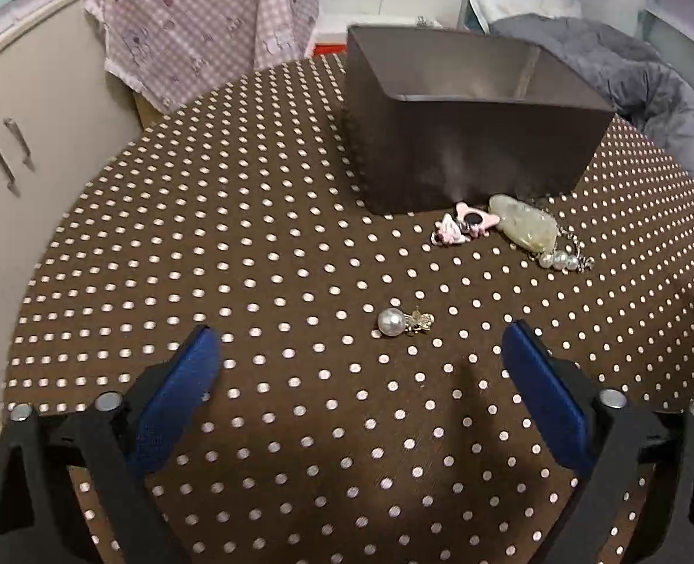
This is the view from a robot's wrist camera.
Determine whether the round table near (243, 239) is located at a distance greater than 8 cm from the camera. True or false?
true
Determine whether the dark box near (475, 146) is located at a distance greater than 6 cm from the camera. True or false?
true
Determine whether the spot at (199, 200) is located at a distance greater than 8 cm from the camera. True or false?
true
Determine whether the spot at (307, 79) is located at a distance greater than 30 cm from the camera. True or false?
false
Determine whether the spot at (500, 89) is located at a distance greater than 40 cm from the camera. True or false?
false
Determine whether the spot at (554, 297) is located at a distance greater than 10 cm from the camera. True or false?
true
